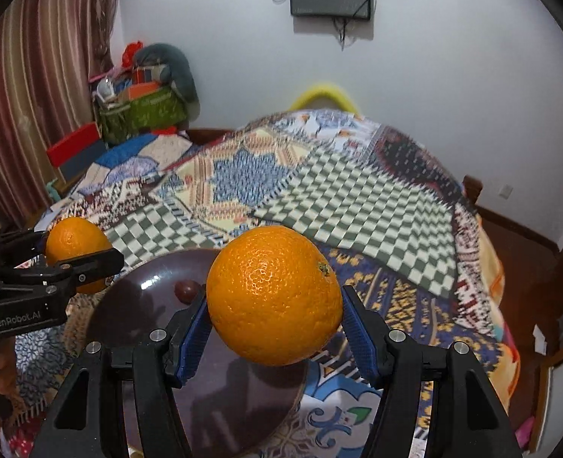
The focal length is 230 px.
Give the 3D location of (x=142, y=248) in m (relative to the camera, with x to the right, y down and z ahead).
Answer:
(-0.168, 0.023, 0.246)

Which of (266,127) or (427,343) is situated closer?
(427,343)

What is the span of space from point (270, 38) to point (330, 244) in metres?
1.29

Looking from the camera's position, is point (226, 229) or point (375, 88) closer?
point (226, 229)

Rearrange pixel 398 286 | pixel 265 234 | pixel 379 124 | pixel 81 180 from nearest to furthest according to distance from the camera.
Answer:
pixel 265 234 → pixel 398 286 → pixel 379 124 → pixel 81 180

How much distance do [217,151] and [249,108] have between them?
1150 millimetres

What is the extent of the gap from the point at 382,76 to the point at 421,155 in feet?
2.80

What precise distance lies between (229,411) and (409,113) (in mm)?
1349

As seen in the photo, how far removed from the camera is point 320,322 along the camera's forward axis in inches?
3.25

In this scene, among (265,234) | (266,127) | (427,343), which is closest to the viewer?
(265,234)

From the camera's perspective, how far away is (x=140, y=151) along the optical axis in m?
0.81

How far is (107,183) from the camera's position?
2.242ft

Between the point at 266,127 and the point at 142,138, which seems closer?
the point at 266,127

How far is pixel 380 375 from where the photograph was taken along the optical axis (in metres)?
0.06

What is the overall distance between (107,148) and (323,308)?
1215mm

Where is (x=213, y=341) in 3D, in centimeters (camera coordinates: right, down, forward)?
(-5.5, 9.0, 16.7)

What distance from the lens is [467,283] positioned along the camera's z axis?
21.0cm

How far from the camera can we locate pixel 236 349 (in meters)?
0.08

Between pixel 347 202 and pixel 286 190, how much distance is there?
9.0 cm

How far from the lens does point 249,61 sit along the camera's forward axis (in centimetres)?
110.8

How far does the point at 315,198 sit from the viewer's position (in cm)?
31.8

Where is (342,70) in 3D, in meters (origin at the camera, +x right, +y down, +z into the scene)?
(0.323, -0.826, 0.987)

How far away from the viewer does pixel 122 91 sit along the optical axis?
106.6cm
